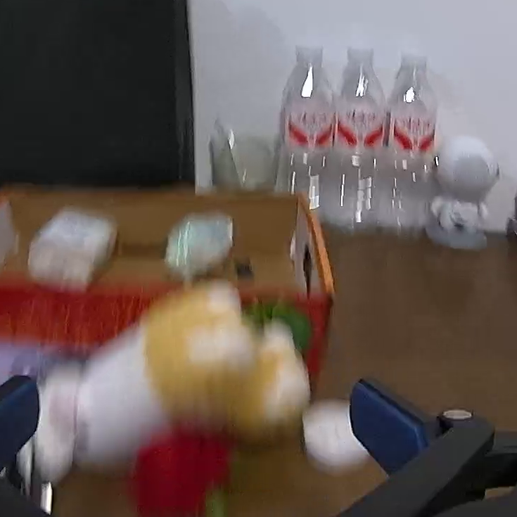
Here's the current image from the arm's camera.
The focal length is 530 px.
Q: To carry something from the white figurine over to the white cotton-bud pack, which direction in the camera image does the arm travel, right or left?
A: left
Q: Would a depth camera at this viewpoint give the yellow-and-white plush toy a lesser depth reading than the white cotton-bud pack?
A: yes
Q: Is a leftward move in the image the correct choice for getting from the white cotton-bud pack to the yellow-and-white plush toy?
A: no
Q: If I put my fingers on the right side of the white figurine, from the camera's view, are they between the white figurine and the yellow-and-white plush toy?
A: no
